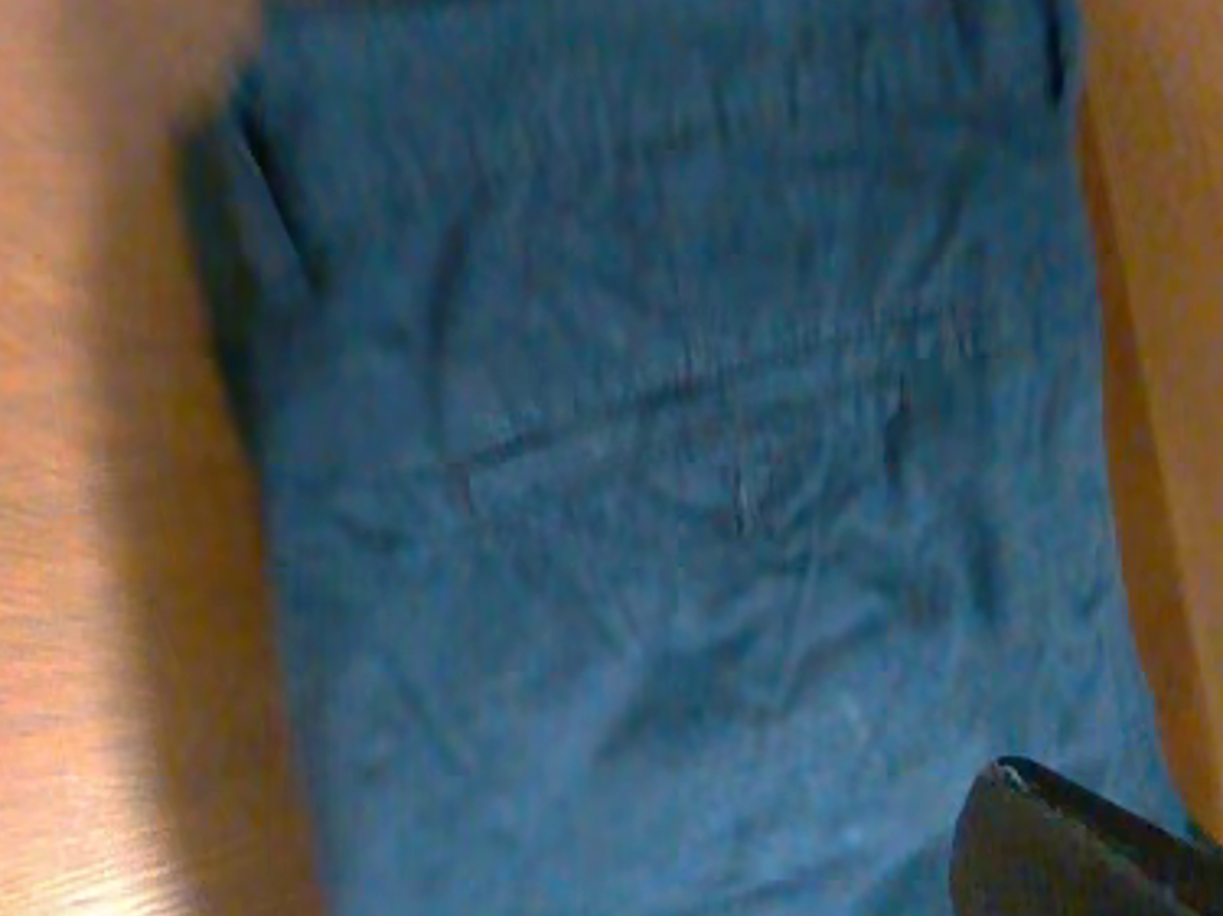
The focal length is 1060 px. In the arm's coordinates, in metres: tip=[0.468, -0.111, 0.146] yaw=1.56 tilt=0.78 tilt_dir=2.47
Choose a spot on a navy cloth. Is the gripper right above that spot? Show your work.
Navy cloth: pixel (647, 255)
Going straight down, the gripper lands at: (88, 679)
Gap right in the image: about 0.108 m
Gap up in the image: about 0.097 m
Image right, in the arm's axes = (cos(yaw), sin(yaw)) = (cos(1.56), sin(1.56)) = (0.011, 1.000)
Image up, in the arm's axes = (-sin(yaw), cos(yaw)) = (-1.000, 0.011)
Move = gap right * image right + gap up * image up = 0.108 * (0.011, 1.000) + 0.097 * (-1.000, 0.011) = (-0.096, 0.109) m
Target = tip + move = (0.468, -0.111) + (-0.096, 0.109) = (0.372, -0.002) m
Distance to move = sqrt((-0.096)^2 + 0.109^2) = 0.145 m
Lined up (within 0.02 m)? 0.145 >= 0.02, so no
